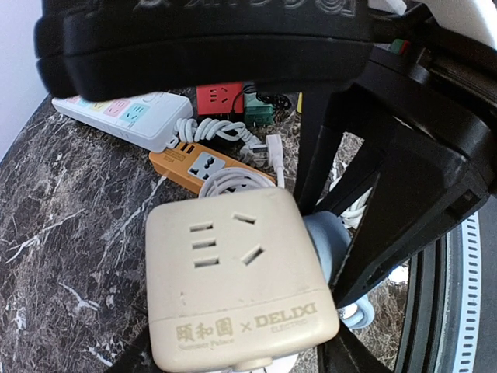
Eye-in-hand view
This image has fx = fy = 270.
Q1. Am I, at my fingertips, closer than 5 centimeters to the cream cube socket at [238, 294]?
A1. Yes.

